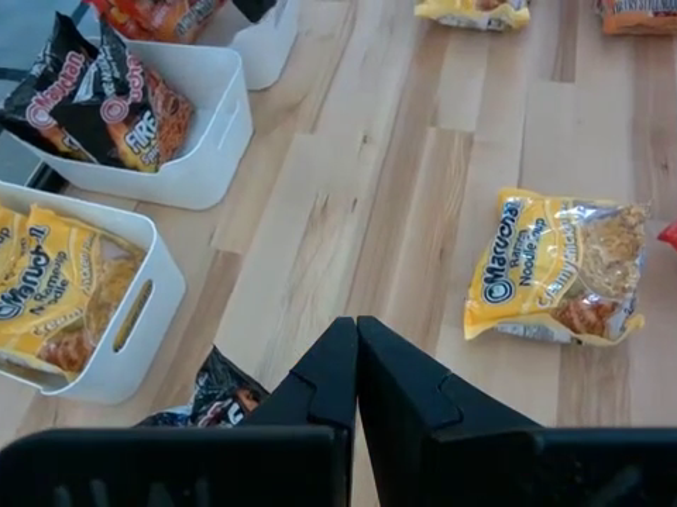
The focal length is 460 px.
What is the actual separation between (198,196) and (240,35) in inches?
6.48

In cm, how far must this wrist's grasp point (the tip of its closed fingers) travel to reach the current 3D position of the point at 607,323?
25.1

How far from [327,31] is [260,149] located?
7.32 inches

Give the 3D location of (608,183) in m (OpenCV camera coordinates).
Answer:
(0.232, -0.060, 0.408)

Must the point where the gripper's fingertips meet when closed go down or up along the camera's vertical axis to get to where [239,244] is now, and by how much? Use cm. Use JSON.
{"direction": "up", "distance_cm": 2.9}

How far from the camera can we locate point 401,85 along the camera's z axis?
48.8 centimetres

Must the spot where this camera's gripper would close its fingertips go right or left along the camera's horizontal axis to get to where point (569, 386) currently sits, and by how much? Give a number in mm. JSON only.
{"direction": "right", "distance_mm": 159}

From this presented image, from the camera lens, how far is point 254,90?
50.5 centimetres

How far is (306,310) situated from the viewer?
375 millimetres

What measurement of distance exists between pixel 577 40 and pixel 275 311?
42.5cm

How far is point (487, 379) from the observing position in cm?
33.6

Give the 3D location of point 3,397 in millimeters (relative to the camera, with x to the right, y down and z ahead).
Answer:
(-279, 121, 359)

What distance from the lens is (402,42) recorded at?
518 mm

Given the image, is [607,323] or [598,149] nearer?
[607,323]

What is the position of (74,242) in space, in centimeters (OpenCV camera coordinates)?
(-20.5, -0.8, 34.0)

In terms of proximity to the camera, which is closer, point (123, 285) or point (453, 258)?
point (123, 285)

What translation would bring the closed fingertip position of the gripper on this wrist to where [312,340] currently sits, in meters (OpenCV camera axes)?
(-0.025, 0.049, 0.253)

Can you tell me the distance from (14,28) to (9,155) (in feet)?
2.689

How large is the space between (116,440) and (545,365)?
35.3 cm

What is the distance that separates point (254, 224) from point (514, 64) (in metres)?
0.318

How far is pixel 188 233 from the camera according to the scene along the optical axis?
42.3 cm

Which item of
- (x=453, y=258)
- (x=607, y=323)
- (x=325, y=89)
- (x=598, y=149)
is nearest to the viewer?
(x=607, y=323)

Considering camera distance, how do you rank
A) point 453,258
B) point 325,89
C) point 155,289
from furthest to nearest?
point 325,89, point 453,258, point 155,289

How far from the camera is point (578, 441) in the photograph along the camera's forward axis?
0.036 metres

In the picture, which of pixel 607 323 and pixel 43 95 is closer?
pixel 607 323

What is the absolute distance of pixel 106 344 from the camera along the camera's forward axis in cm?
29.0

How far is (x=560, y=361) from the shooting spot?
1.109 ft
